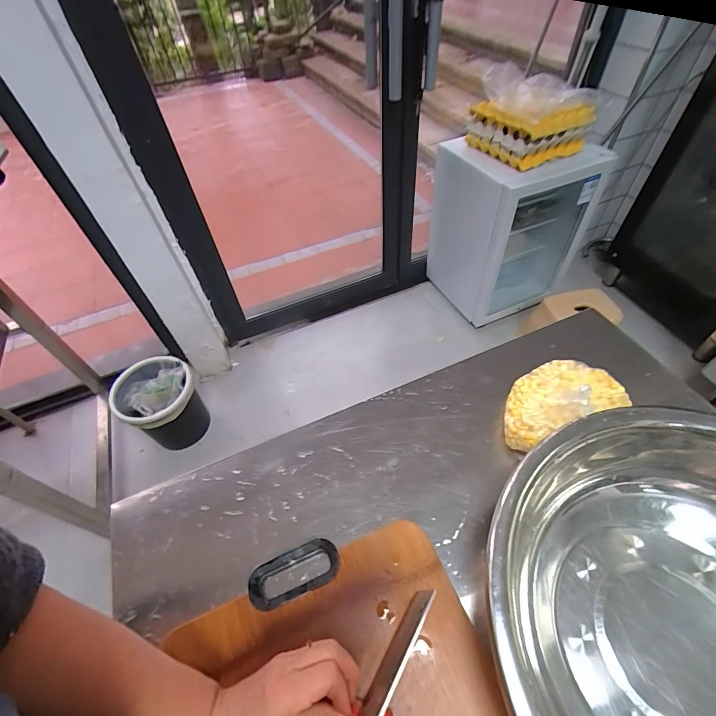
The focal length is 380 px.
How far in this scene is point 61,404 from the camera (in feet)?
4.846

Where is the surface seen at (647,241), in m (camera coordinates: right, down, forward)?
(1.184, -0.477, 1.557)

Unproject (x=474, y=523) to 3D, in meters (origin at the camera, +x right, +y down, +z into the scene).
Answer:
(0.137, 0.196, 0.451)

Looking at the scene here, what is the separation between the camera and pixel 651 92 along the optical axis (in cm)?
138.7

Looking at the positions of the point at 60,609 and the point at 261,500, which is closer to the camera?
the point at 60,609

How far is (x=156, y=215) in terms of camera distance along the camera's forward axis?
46.25 inches

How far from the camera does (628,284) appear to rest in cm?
175.5

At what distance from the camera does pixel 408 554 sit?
411 millimetres

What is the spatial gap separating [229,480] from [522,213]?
4.847ft

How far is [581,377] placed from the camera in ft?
1.704

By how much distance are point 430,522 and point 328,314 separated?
1385mm

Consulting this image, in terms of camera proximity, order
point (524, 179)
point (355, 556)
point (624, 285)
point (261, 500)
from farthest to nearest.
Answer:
point (624, 285)
point (524, 179)
point (261, 500)
point (355, 556)

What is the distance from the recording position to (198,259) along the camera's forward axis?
1.438 m

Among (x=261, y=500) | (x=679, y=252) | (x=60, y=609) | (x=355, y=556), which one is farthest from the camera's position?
(x=679, y=252)

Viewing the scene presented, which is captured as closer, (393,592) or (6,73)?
(393,592)

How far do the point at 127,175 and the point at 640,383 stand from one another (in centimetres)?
126.4

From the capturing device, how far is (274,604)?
0.393m

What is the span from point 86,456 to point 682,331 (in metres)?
2.502

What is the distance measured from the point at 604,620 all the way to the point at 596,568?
0.047m

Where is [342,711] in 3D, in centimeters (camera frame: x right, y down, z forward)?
(-1.3, 28.5, 30.7)

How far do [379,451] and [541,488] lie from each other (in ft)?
0.658

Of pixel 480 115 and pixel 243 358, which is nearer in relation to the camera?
pixel 480 115

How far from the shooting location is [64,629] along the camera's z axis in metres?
0.290
